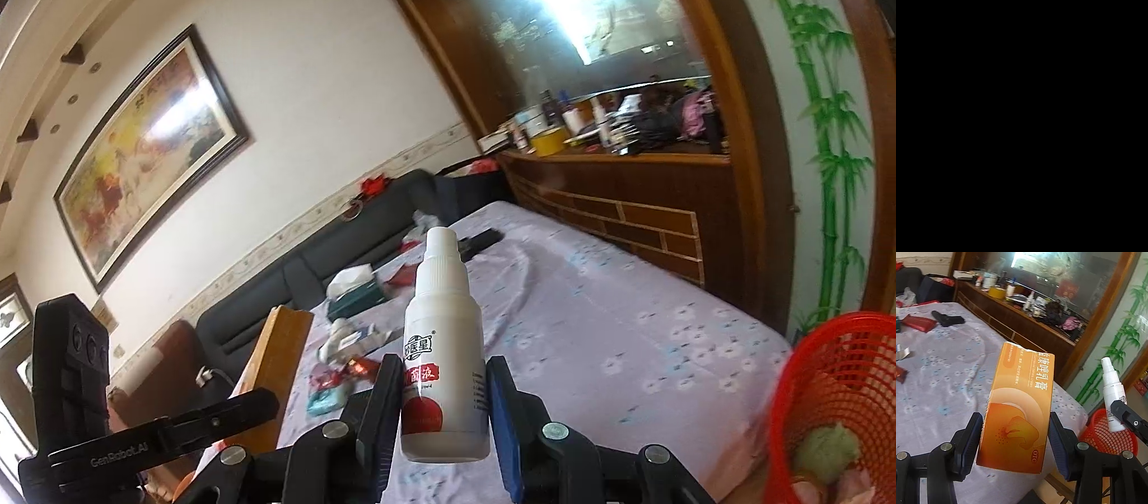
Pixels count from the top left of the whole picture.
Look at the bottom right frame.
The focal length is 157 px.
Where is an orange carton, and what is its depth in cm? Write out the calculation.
Location: (1018, 409)
Edge pixels: (988, 402), (1049, 415)
Size in the image = √((1049 - 988)² + (415 - 402)²) = 62 px
Actual size ≈ 4.2 cm
Depth = focal length × actual size / size in the image = 157 × 4.2 / 62 = 10.6 cm
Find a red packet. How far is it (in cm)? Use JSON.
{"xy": [919, 323], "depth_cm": 51.6}
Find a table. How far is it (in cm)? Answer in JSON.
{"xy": [954, 399], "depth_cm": 34.7}
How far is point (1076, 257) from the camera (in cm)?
59.6
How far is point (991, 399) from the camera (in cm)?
10.4
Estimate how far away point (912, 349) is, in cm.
41.8
